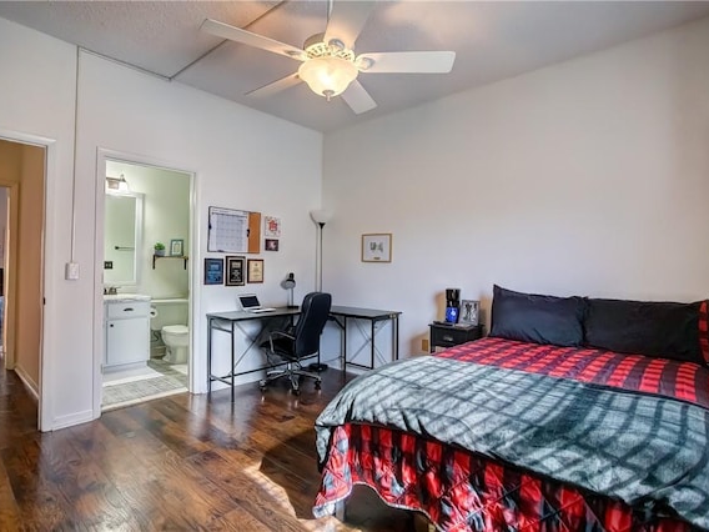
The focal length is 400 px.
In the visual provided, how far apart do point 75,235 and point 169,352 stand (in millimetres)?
2376

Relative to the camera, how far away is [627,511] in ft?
3.90

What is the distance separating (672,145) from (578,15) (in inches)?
43.4

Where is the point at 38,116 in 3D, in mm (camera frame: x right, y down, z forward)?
(-2284, -1076, 2799)

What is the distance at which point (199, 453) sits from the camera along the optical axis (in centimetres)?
254

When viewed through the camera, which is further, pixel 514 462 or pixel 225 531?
pixel 225 531

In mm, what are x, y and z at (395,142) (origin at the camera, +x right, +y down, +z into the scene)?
(438, -1343, 4327)

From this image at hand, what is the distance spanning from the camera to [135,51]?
305 cm

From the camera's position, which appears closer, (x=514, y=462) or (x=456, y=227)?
(x=514, y=462)

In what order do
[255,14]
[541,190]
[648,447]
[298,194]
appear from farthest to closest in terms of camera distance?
[298,194] > [541,190] > [255,14] > [648,447]

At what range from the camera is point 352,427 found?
1887mm

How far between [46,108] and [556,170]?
3937 mm

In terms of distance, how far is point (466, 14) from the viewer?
2556mm

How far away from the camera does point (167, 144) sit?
11.7 feet

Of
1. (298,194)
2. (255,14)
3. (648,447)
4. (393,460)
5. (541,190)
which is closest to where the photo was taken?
(648,447)

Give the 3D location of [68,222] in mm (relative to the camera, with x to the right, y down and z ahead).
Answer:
(-2177, -327, 2952)

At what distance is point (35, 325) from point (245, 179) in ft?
7.88

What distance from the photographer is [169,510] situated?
6.42 ft

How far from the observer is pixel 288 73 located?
3396 millimetres

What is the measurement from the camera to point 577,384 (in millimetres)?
1937

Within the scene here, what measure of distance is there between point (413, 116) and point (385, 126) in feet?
1.23

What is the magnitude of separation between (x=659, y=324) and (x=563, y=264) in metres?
0.81

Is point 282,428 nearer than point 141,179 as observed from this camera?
Yes
